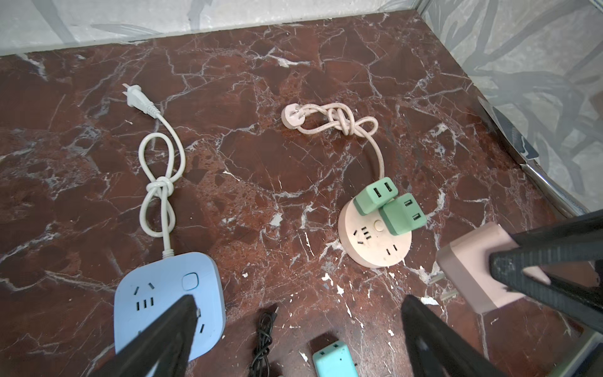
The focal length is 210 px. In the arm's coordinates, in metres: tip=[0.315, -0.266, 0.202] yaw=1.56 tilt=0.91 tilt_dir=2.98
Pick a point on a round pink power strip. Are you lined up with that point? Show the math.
Round pink power strip: at (376, 242)
Where the gripper would land if lowered straight down: (268, 298)
Gap right in the image ≈ 0.138 m
Gap up in the image ≈ 0.062 m
Image right, in the arm's axes = (cos(yaw), sin(yaw)) = (cos(1.56), sin(1.56)) = (0.011, 1.000)
Image up, in the arm's axes = (-sin(yaw), cos(yaw)) = (-1.000, 0.011)
Move = gap right × image right + gap up × image up = 0.138 × (0.011, 1.000) + 0.062 × (-1.000, 0.011) = (-0.060, 0.139) m
Goal = tip + move = (0.315, -0.266) + (-0.060, 0.139) = (0.255, -0.127) m
Distance to move = √((-0.060)² + 0.139²) = 0.151 m
Lined up (within 0.02 m)? 0.151 ≥ 0.02, so no
